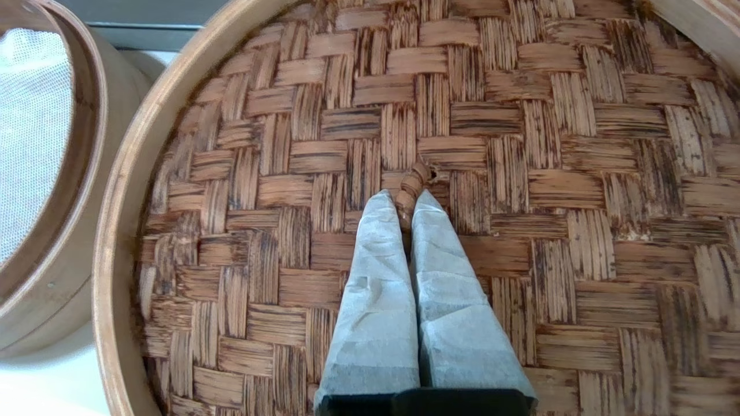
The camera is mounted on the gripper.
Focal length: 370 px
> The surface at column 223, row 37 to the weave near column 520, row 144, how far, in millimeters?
165 millimeters.
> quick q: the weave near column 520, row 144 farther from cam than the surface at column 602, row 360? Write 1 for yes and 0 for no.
1
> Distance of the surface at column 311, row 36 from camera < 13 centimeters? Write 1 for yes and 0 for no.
0
